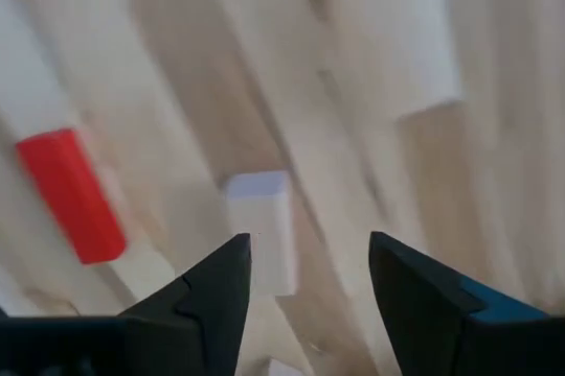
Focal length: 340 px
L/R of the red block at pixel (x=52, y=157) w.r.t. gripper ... left
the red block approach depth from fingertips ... 0.070 m
